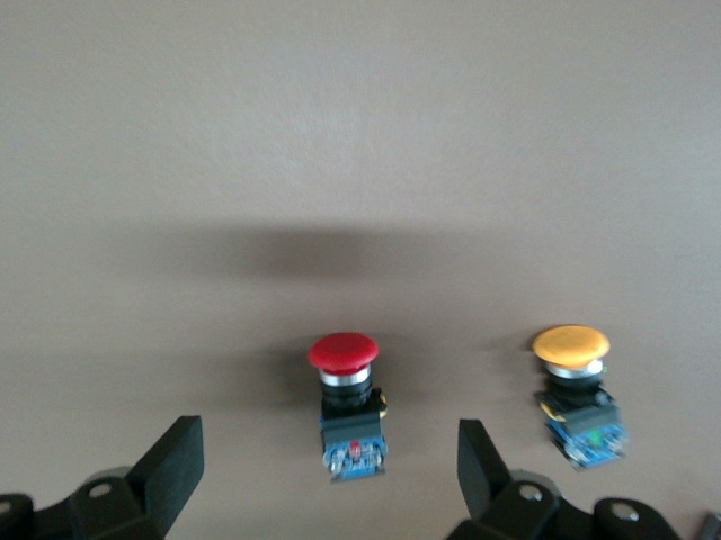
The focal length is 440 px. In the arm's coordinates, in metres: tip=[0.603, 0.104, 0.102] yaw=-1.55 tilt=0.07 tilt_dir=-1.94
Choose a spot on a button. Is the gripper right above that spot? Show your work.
Button: pixel (347, 399)
Where the gripper would land: (332, 366)
Gap right in the image: about 0.008 m
Gap up in the image: about -0.021 m
Image right, in the arm's axes = (cos(yaw), sin(yaw)) = (cos(-1.55), sin(-1.55)) = (0.021, -1.000)
Image up, in the arm's axes = (-sin(yaw), cos(yaw)) = (1.000, 0.021)
Move = gap right * image right + gap up * image up = 0.008 * (0.021, -1.000) + (-0.021) * (1.000, 0.021) = (-0.021, -0.008) m
Goal = tip + move = (0.603, 0.104) + (-0.021, -0.008) = (0.582, 0.096) m
Distance to move = sqrt((-0.021)^2 + (-0.008)^2) = 0.022 m
Lined up (within 0.02 m)? 0.022 >= 0.02, so no
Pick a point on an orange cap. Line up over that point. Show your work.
Orange cap: pixel (571, 344)
Where the gripper would land: (332, 366)
Gap right in the image: about 0.138 m
Gap up in the image: about 0.003 m
Image right, in the arm's axes = (cos(yaw), sin(yaw)) = (cos(-1.55), sin(-1.55)) = (0.021, -1.000)
Image up, in the arm's axes = (-sin(yaw), cos(yaw)) = (1.000, 0.021)
Move = gap right * image right + gap up * image up = 0.138 * (0.021, -1.000) + 0.003 * (1.000, 0.021) = (0.006, -0.138) m
Goal = tip + move = (0.603, 0.104) + (0.006, -0.138) = (0.609, -0.034) m
Distance to move = sqrt(0.006^2 + (-0.138)^2) = 0.138 m
Lined up already (within 0.02 m)? 0.138 >= 0.02, so no
